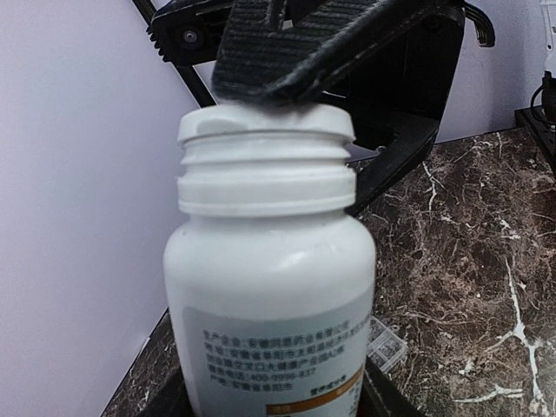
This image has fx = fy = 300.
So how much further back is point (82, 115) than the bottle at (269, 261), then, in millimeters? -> about 451 millimetres
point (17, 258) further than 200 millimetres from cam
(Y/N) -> Y
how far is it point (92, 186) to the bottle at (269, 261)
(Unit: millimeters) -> about 578 millimetres
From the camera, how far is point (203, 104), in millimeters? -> about 777 millimetres
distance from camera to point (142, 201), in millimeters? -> about 599 millimetres
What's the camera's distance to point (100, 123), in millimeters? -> about 533 millimetres
